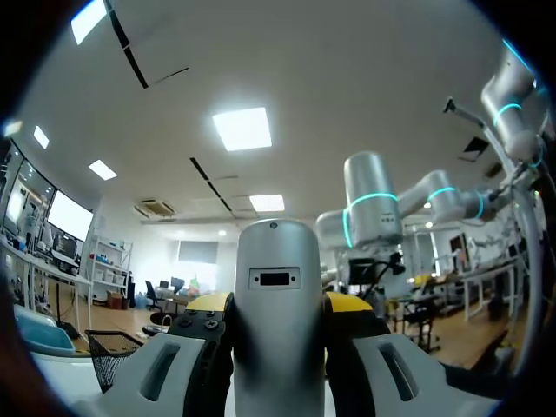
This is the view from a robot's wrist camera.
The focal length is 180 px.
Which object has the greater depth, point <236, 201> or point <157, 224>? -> point <157, 224>
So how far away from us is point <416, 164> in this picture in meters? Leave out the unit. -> 2.36
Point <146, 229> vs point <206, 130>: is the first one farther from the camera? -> Yes.
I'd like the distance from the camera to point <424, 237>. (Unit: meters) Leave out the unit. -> 3.91
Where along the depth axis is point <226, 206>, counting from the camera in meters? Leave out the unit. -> 3.69
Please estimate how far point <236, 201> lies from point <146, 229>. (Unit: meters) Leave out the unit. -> 3.30
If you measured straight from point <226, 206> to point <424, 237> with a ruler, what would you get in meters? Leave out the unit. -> 5.10
